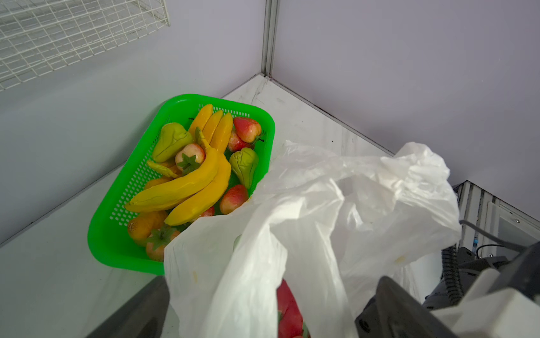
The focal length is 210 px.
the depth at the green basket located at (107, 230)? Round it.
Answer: About 36 centimetres
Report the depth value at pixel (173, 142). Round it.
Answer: About 46 centimetres
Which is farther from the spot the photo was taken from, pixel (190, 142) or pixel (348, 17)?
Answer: Pixel (348, 17)
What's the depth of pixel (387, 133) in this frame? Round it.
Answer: About 67 centimetres
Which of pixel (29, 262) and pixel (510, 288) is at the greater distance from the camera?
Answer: Pixel (29, 262)
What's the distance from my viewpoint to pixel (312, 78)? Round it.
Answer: About 72 centimetres
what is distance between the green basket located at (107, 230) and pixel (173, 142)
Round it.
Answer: About 19 centimetres
